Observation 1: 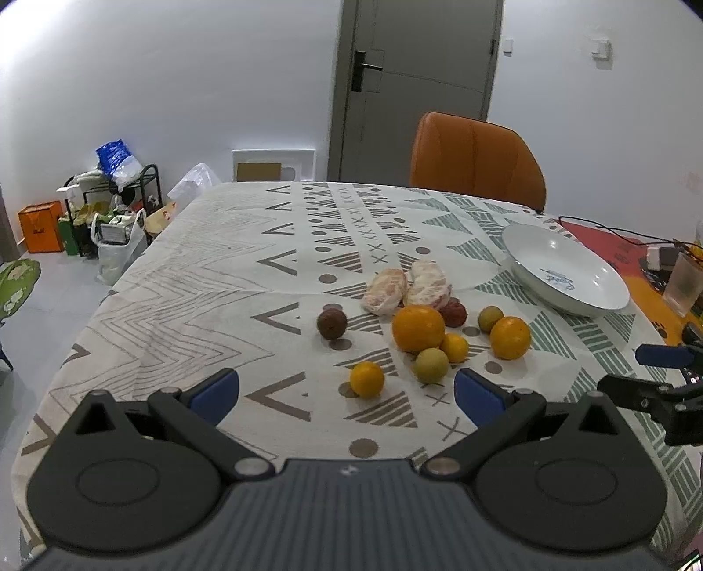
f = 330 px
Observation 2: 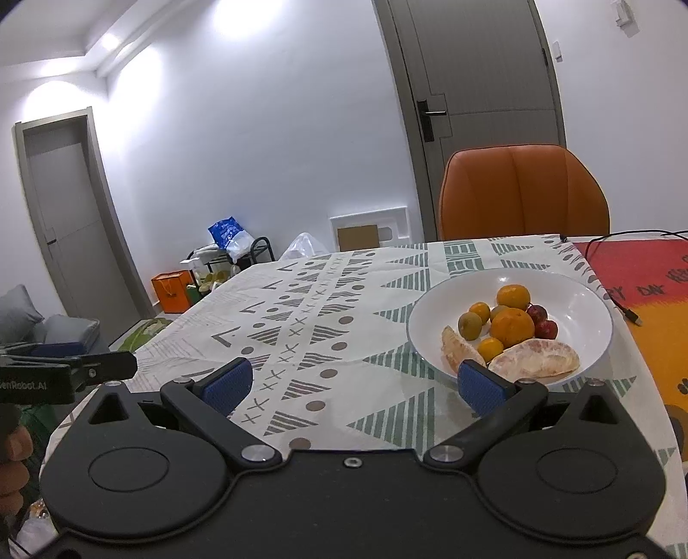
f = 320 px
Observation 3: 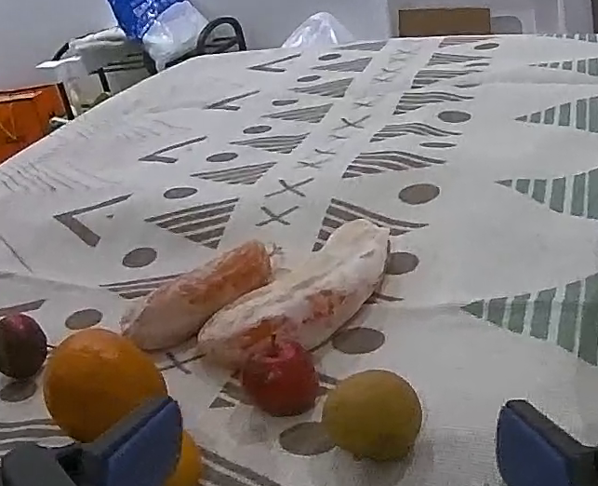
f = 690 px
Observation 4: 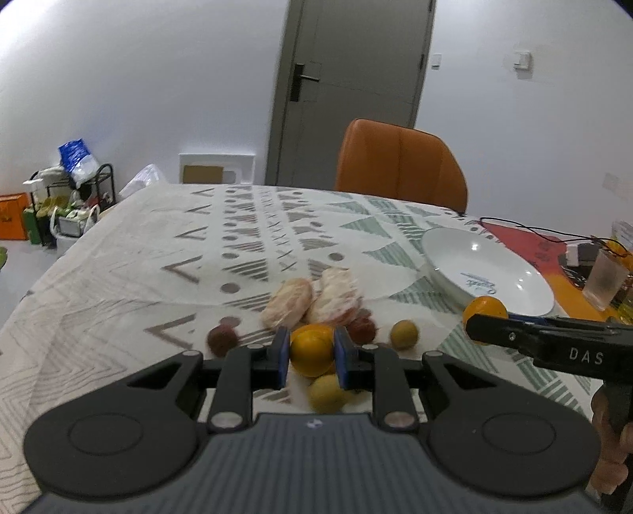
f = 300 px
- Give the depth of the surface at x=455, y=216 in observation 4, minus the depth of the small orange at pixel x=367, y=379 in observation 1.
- 38.1 cm
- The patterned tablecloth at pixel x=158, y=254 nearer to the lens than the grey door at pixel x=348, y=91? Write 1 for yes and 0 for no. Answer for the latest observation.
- 1
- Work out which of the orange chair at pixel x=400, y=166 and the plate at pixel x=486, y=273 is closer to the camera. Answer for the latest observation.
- The plate
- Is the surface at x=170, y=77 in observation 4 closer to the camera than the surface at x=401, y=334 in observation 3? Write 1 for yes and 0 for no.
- 0
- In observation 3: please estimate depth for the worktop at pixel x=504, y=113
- Approx. 37.7 cm
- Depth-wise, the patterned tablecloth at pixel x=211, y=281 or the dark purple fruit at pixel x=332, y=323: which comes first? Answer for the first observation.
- The dark purple fruit
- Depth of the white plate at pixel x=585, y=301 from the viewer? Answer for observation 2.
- Approx. 27.3 cm
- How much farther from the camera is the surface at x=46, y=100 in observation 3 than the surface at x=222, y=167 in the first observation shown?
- 71.5 cm
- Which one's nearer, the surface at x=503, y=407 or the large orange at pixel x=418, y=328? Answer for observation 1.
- The surface at x=503, y=407
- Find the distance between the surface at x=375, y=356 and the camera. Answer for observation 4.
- Approx. 9.7 cm
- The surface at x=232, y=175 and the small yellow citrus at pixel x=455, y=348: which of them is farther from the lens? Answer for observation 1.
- The surface at x=232, y=175
